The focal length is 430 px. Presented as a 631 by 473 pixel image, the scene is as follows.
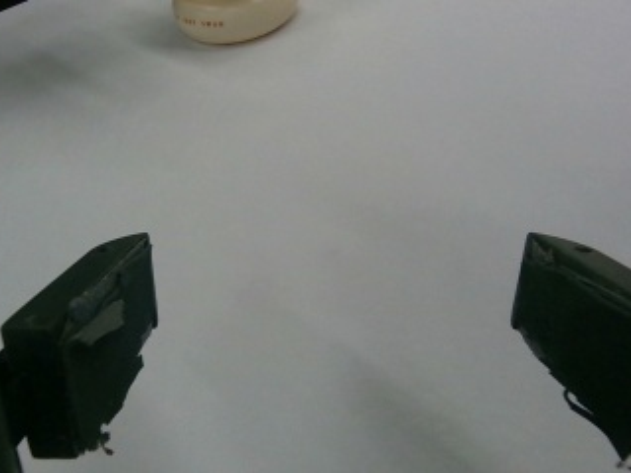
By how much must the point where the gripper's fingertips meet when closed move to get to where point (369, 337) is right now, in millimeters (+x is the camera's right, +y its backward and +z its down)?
(17, -48, 31)

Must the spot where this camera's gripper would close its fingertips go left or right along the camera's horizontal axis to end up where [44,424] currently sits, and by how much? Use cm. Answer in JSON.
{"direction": "left", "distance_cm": 4.4}

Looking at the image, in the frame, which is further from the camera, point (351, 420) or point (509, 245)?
point (509, 245)

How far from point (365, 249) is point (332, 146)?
73mm

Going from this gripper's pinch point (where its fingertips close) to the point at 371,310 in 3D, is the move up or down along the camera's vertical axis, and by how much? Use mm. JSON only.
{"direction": "down", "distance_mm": 22}

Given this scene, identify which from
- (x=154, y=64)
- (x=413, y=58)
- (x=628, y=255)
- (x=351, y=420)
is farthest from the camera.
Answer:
(x=154, y=64)

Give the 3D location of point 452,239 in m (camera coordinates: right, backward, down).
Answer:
(0.058, -0.187, 0.001)

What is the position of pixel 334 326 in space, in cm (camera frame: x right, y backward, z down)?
(0.7, -16.6, 3.4)

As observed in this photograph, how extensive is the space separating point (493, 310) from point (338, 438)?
0.244ft

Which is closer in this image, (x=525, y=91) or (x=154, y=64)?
(x=525, y=91)

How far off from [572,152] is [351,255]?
0.122m

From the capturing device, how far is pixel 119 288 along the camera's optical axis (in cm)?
7.7

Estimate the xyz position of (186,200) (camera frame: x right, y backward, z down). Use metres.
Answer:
(-0.067, -0.220, -0.019)

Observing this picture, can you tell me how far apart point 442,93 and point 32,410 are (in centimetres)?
25.3

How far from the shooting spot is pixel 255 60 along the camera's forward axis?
309mm

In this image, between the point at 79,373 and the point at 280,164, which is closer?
the point at 79,373

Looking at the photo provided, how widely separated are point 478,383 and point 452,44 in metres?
0.234

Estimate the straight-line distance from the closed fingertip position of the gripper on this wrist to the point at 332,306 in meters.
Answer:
0.063

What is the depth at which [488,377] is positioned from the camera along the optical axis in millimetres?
148

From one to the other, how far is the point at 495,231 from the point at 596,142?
0.080 meters

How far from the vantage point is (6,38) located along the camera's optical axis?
38.3cm

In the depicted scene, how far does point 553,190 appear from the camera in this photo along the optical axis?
19.8 cm

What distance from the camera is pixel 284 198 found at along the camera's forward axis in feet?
0.702

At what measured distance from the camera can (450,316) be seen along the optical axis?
0.537ft

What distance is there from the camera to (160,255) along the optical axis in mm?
198

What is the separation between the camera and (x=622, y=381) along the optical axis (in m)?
0.070

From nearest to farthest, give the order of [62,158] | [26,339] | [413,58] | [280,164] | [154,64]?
[26,339] < [280,164] < [62,158] < [413,58] < [154,64]
